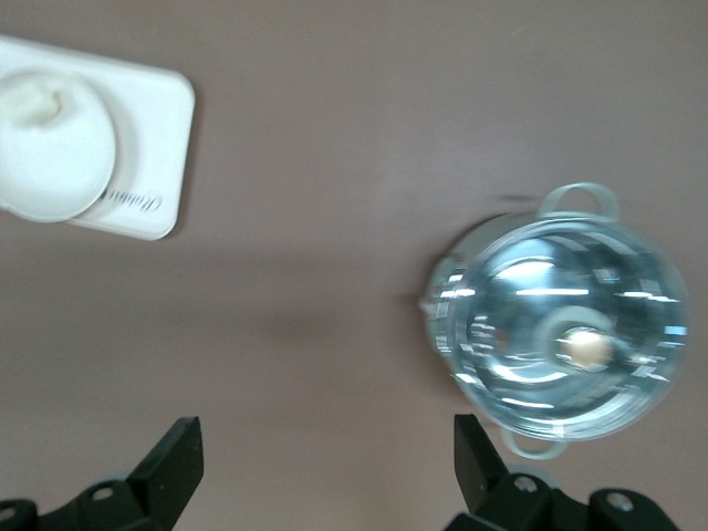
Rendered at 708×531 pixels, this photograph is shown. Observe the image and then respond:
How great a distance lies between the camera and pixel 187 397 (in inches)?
24.41

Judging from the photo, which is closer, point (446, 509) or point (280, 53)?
point (280, 53)

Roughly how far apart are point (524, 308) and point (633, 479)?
1.001ft

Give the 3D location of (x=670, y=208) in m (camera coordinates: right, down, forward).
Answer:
(0.402, -0.075, 0.542)

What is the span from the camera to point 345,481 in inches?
24.52

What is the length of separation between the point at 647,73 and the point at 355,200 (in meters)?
0.39

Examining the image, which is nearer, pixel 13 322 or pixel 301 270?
pixel 301 270

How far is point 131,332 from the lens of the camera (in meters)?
0.61

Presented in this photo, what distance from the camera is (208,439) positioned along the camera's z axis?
627 millimetres

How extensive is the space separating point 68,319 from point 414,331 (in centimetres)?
49.8

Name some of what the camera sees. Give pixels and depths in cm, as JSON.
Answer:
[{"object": "plate", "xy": [50, 166], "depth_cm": 58.3}, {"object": "bun", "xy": [39, 105], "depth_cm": 57.3}]

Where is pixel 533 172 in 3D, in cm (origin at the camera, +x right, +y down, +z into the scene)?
(22.7, -12.2, 54.7)

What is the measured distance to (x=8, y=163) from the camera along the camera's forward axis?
0.59m

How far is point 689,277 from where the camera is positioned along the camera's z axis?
0.55 metres

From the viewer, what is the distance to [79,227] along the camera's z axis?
0.59 m

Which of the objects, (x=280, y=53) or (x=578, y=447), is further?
(x=578, y=447)

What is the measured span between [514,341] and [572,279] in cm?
10.7

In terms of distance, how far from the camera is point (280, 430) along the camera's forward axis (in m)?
0.62
